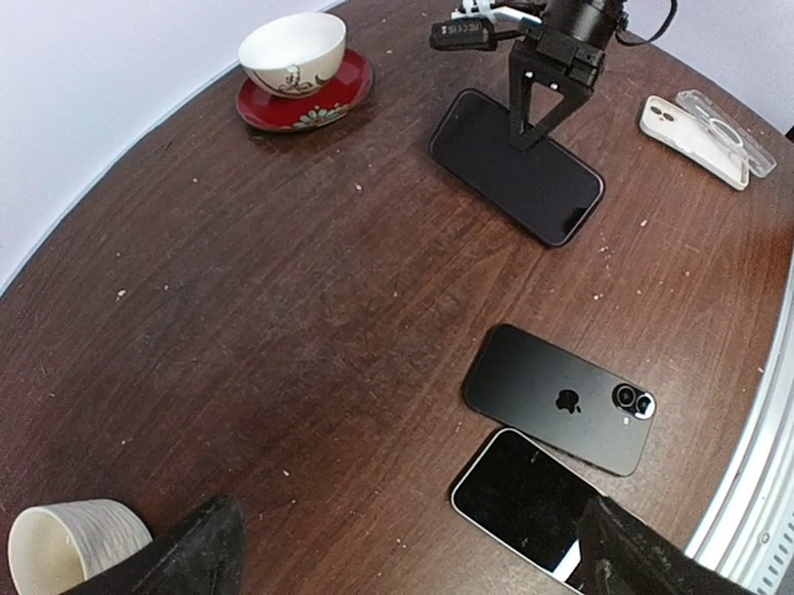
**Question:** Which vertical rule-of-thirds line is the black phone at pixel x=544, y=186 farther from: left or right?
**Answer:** left

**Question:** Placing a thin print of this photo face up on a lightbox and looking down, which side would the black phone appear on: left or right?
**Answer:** right

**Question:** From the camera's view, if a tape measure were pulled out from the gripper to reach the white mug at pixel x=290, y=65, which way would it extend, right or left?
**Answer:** left

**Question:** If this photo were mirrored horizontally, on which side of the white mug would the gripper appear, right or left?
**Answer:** left

